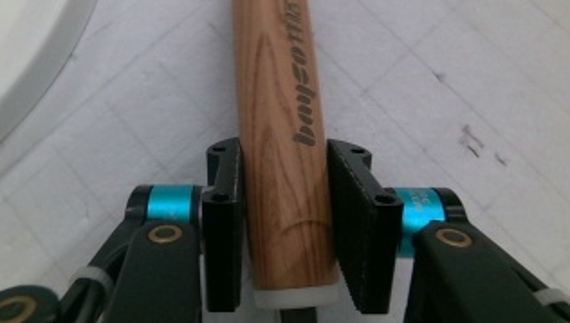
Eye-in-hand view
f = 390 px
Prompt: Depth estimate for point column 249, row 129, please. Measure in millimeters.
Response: 89mm

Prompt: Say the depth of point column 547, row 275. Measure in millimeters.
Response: 116mm

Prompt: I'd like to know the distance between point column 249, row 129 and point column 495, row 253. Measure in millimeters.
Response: 52mm

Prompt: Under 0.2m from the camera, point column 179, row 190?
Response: Yes

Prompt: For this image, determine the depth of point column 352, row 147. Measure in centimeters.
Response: 9cm

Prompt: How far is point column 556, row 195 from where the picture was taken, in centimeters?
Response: 12cm

